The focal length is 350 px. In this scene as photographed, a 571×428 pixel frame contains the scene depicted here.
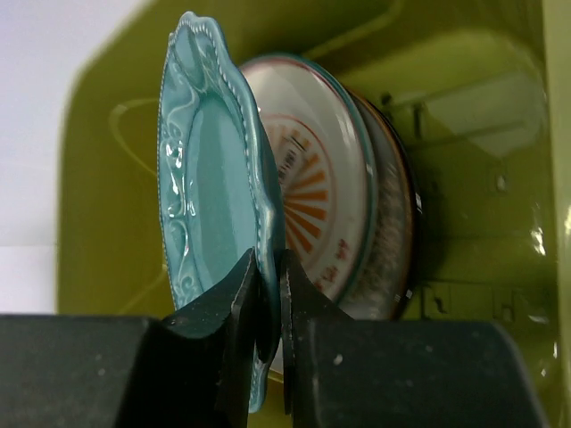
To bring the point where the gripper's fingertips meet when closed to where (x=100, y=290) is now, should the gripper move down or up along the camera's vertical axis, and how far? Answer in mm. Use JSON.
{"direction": "down", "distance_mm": 54}

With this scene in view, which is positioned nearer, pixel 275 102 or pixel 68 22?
pixel 275 102

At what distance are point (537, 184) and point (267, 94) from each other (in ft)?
0.571

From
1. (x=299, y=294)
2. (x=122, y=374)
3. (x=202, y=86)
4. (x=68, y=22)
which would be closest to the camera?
(x=122, y=374)

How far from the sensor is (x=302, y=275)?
113mm

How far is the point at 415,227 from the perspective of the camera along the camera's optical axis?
0.194 metres

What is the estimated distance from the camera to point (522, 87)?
20.9 centimetres

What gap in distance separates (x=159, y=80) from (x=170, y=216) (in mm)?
137

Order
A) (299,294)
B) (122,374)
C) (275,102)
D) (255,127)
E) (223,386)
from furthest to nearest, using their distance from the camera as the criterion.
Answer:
1. (275,102)
2. (255,127)
3. (299,294)
4. (223,386)
5. (122,374)

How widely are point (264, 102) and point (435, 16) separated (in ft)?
0.391

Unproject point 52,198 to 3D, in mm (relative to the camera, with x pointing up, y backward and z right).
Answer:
(46, -752, -508)

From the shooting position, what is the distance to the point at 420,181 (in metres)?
0.251

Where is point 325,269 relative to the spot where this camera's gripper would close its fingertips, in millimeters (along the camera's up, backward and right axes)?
(-12, -52, 29)

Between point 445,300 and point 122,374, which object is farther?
point 445,300

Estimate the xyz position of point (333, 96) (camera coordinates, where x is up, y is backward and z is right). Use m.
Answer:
(0.070, -0.198, 0.027)

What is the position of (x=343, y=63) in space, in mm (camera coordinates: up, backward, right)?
(123, -275, 46)

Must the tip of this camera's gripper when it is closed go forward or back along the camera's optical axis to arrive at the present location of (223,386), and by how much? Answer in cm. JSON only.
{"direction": "back", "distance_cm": 8.3}

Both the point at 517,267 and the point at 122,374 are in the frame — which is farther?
the point at 517,267

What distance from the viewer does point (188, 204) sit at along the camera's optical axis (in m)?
0.243

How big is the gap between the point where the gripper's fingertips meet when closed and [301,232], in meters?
0.067

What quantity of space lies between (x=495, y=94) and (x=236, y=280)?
21.0 centimetres

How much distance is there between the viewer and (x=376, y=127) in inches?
7.94

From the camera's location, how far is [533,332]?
0.203 m

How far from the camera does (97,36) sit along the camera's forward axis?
428mm

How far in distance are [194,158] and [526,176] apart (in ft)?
0.676

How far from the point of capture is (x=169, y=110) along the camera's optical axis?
22.5 cm
